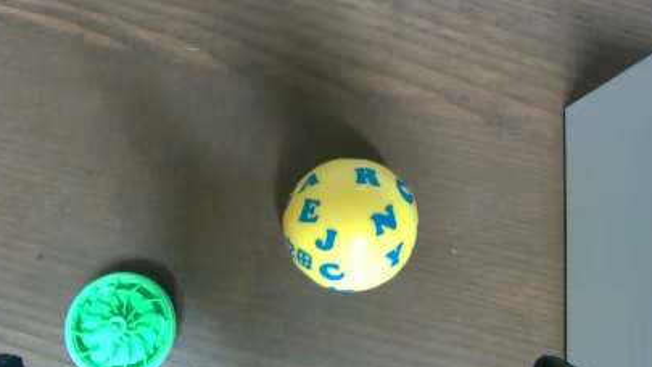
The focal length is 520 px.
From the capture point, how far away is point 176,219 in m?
0.280

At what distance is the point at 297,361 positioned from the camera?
0.274 m

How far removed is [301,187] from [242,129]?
7.1 cm

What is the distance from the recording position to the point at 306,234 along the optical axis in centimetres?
24.0

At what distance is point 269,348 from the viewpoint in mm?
272

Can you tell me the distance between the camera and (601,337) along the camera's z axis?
0.914ft

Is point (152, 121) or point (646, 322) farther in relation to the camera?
point (152, 121)

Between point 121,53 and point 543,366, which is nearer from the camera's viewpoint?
point 543,366

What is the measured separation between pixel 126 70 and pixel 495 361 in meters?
0.266

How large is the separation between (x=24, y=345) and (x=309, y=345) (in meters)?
0.147

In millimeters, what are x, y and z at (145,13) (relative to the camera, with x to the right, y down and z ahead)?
(-109, -103, 308)

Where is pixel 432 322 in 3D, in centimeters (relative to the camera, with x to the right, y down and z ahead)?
(5.8, 7.7, 29.5)

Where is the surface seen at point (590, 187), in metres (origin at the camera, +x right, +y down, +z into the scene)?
(0.146, 0.003, 0.309)

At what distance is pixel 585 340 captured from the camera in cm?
29.1

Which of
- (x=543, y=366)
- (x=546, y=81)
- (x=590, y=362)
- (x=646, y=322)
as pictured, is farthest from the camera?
(x=546, y=81)

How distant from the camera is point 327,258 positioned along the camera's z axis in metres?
0.237

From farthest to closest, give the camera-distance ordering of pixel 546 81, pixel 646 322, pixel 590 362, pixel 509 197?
pixel 546 81 > pixel 509 197 > pixel 590 362 > pixel 646 322

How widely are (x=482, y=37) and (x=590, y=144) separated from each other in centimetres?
9.4

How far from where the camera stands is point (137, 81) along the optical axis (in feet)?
0.971

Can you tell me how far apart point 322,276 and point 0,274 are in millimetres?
168

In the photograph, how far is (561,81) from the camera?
355 mm

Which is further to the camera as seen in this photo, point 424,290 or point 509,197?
point 509,197

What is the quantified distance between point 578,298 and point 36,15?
35.0cm
